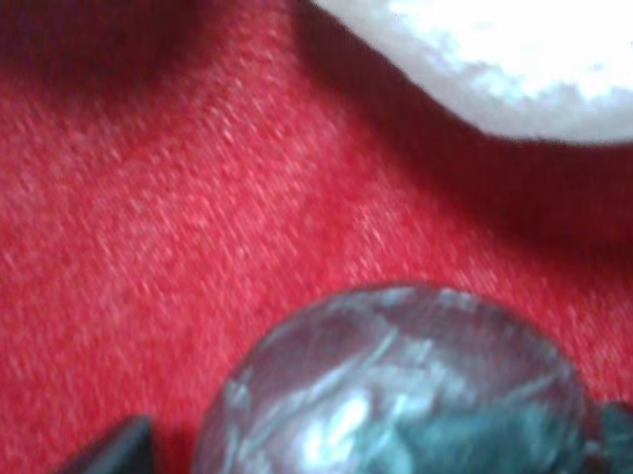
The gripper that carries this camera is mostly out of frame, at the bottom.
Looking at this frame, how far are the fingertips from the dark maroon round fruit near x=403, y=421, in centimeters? Close to 3.4 cm.
